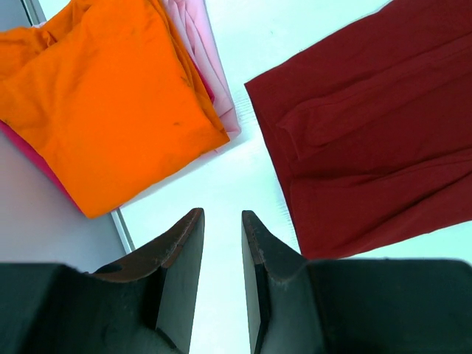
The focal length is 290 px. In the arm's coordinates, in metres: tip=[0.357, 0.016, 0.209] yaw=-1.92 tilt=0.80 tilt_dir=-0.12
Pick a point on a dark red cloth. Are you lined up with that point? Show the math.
Dark red cloth: pixel (364, 116)
Going straight down, the gripper lands at: (267, 178)
Gap right in the image ≈ 0.099 m
Gap up in the image ≈ 0.067 m
Image right, in the arm's axes = (cos(yaw), sin(yaw)) = (cos(-1.92), sin(-1.92)) = (-0.342, -0.940)
Image up, in the arm's axes = (-sin(yaw), cos(yaw)) = (0.940, -0.342)
Move = gap right × image right + gap up × image up = 0.099 × (-0.342, -0.940) + 0.067 × (0.940, -0.342) = (0.029, -0.116) m
Target = tip + move = (0.357, 0.016) + (0.029, -0.116) = (0.386, -0.100) m
Distance to move = √(0.029² + (-0.116)²) = 0.120 m
Lined up (within 0.02 m)? 0.120 ≥ 0.02, so no
